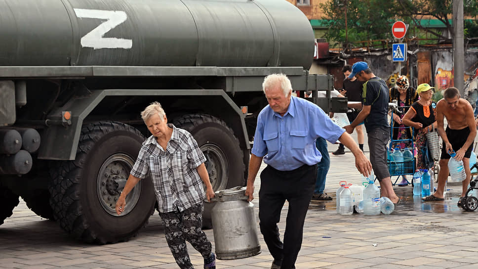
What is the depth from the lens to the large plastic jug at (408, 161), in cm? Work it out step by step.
Edge pixels: (408, 148), (409, 174)
True size across the line of sight ≈ 37.3 cm
Size in pixels = √((409 − 408)² + (174 − 148)²) = 26 px
Focal length ≈ 830 px
Depth = focal length × true size / size in pixels = 830 × 37.3 / 26 = 1190.7 cm
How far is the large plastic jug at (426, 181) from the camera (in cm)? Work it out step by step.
Edge pixels: (425, 169), (425, 196)
True size across the line of sight ≈ 38.7 cm
Size in pixels = 196 − 169 = 27 px
Depth = focal length × true size / size in pixels = 830 × 38.7 / 27 = 1189.7 cm
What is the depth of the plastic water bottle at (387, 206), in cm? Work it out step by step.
Edge pixels: (387, 197), (387, 214)
True size across the line of sight ≈ 20.6 cm
Size in pixels = 214 − 197 = 17 px
Depth = focal length × true size / size in pixels = 830 × 20.6 / 17 = 1005.8 cm
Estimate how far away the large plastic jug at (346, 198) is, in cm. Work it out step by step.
Edge pixels: (346, 185), (345, 214)
True size across the line of sight ≈ 35.9 cm
Size in pixels = √((346 − 345)² + (214 − 185)²) = 29 px
Depth = focal length × true size / size in pixels = 830 × 35.9 / 29 = 1027.5 cm
